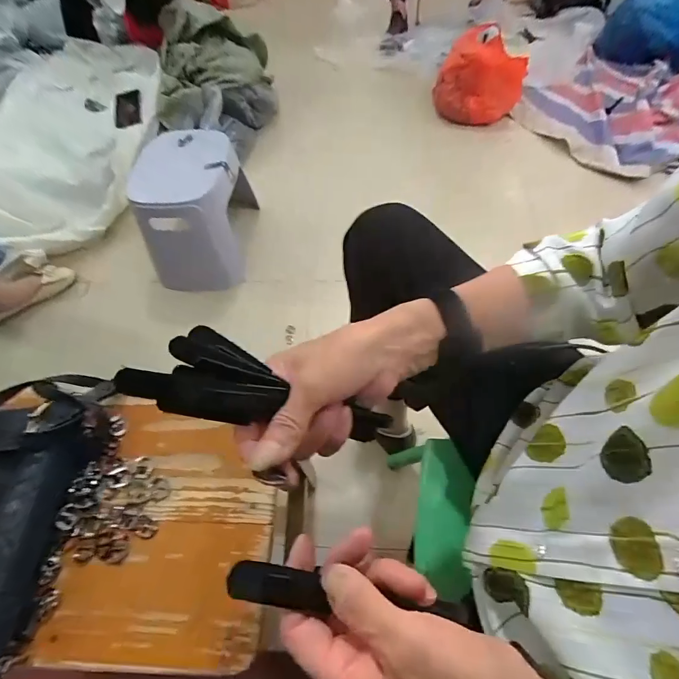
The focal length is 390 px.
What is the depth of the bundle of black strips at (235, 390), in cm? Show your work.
Edge pixels: (115, 374), (392, 421)
Physical size ≈ 18.4 cm
Apparent size = √((392 - 115)² + (421 - 374)²) = 281 px
Distance = focal length × physical size / apparent size = 390 × 18.4 / 281 = 25.5 cm
